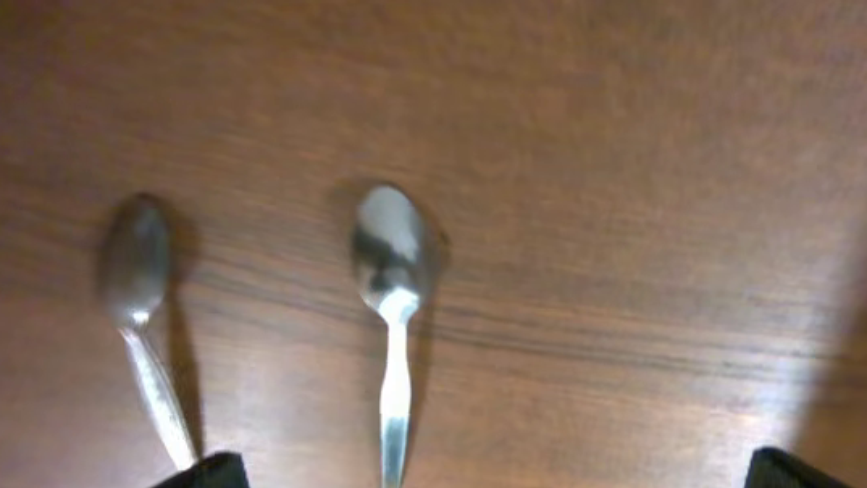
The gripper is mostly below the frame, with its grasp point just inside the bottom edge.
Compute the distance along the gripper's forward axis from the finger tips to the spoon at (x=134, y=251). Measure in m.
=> 0.09m
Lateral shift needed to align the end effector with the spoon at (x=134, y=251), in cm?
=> Left 12cm
